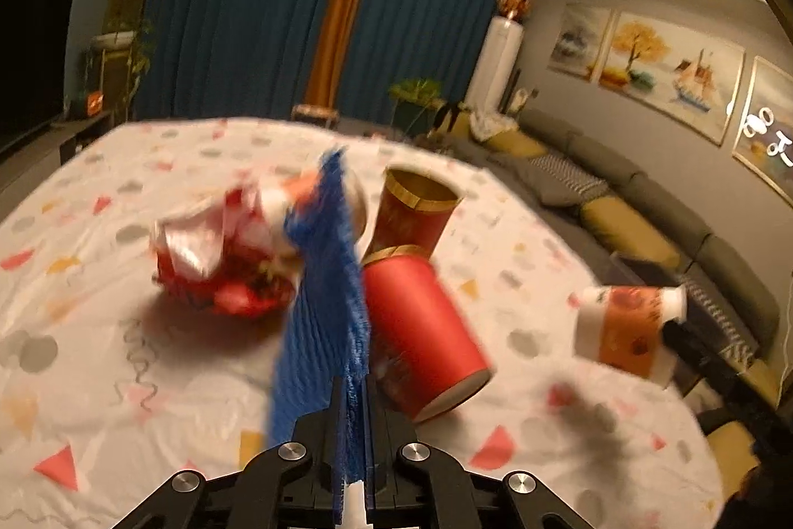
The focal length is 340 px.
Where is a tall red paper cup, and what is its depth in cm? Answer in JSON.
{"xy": [418, 204], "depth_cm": 21.4}
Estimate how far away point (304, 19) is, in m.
2.213
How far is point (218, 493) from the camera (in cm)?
6.6
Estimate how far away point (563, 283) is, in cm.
37.3
